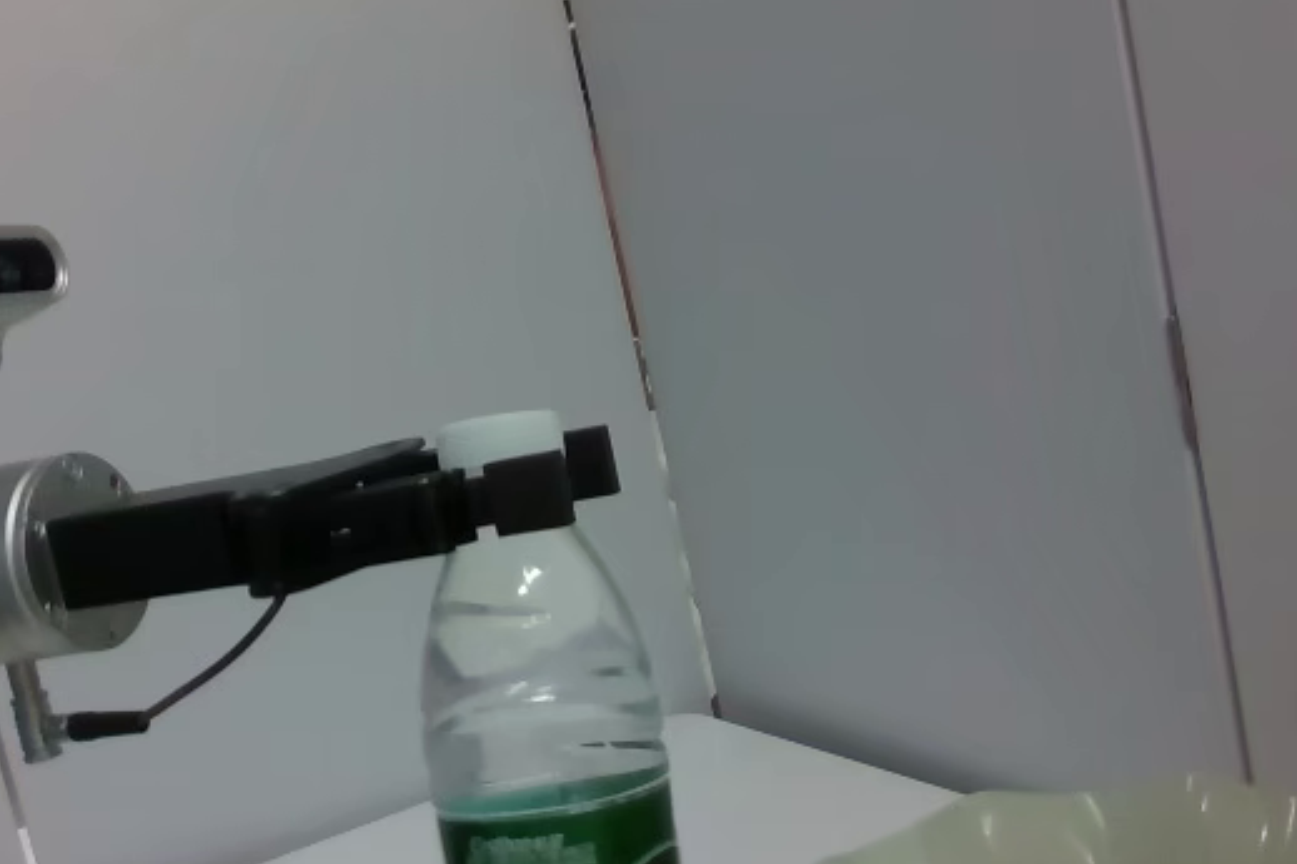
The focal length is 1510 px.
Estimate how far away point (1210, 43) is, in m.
0.503
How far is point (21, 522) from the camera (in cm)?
40.5
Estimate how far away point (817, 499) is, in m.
0.779
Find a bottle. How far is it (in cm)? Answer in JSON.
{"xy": [542, 709], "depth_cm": 37.6}
